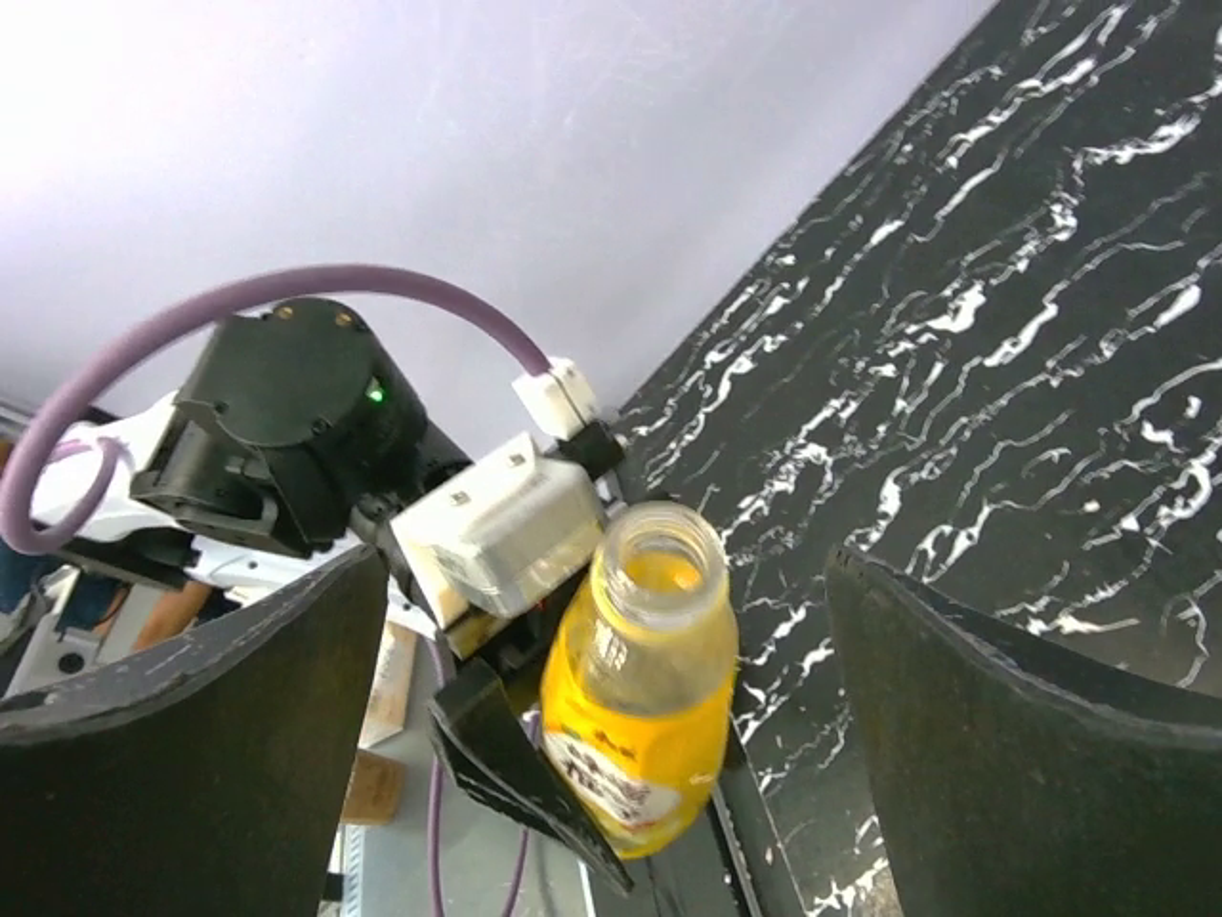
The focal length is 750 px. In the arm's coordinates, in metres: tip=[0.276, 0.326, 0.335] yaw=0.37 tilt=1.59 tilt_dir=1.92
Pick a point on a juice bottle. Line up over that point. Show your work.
Juice bottle: at (638, 677)
Where the gripper would land: (681, 602)
Offset right in the image ≈ -0.026 m
Offset up in the image ≈ -0.004 m
Image right, in the arm's axes = (cos(yaw), sin(yaw)) = (cos(0.37), sin(0.37)) = (0.932, 0.362)
Image up, in the arm's axes = (-sin(yaw), cos(yaw)) = (-0.362, 0.932)
Move = offset right × image right + offset up × image up = -0.026 × (0.932, 0.362) + (-0.004) × (-0.362, 0.932) = (-0.023, -0.013) m
Goal = tip + move = (0.276, 0.326) + (-0.023, -0.013) = (0.253, 0.313) m
Distance to move = √((-0.023)² + (-0.013)²) = 0.026 m
Already lined up (within 0.02 m)? 0.026 ≥ 0.02, so no
